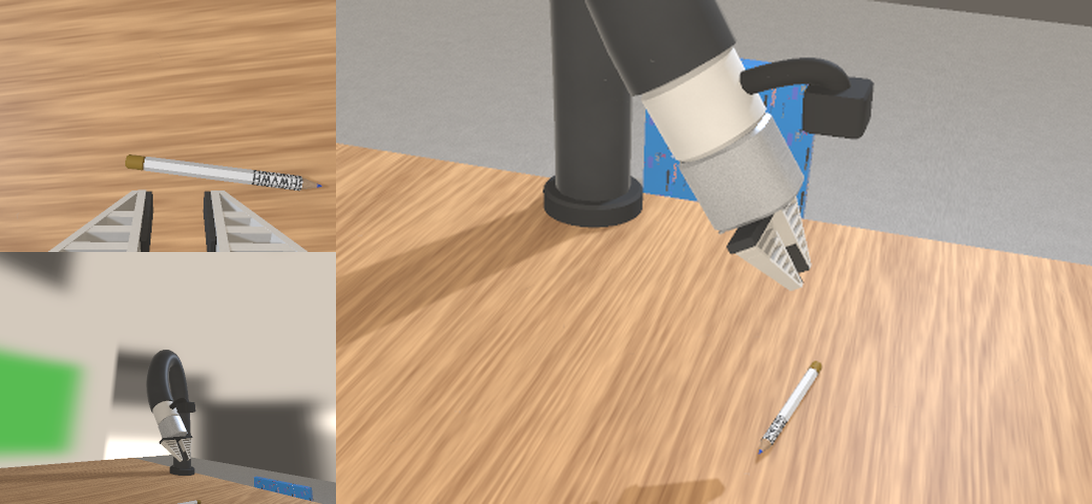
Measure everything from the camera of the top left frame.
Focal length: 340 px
Q: Would the gripper still be short of the pencil after advancing 4 cm in the direction it points?
A: Yes
Q: How far should you strafe to line up with the pencil in cm?
A: Right 2.2 cm
